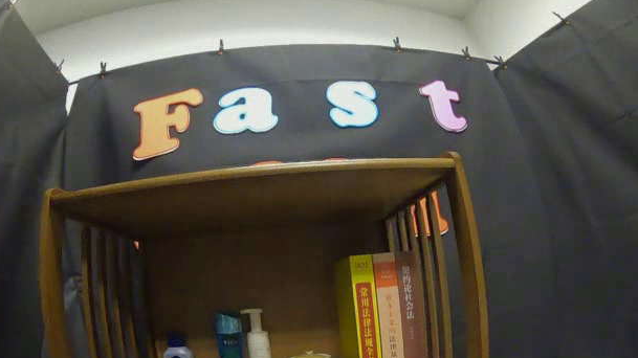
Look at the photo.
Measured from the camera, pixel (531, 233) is 1131 mm away.
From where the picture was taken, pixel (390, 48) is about 1548 mm away.
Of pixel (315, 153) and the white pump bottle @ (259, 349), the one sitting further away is pixel (315, 153).
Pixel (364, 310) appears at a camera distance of 520 mm.
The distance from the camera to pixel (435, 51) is 1593 mm.
